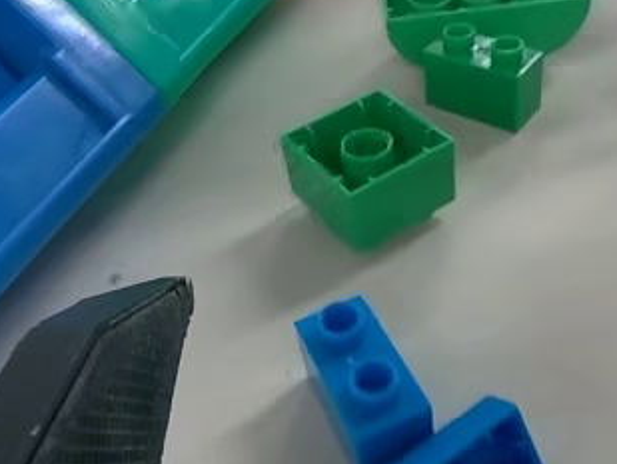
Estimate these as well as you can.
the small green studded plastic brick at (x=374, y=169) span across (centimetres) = 4
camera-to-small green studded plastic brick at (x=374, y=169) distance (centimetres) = 19
